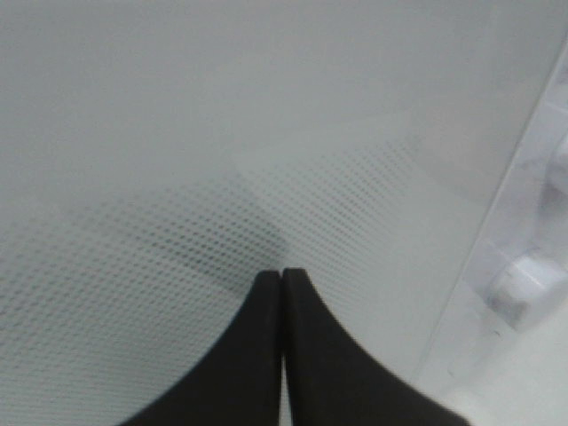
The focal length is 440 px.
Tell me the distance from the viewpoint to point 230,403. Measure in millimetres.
63 mm
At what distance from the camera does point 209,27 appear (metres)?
0.091 m
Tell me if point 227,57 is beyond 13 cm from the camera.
no
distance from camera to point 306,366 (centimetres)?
7.3 cm
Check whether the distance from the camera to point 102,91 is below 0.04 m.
no
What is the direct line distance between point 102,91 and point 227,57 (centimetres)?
2.7 cm
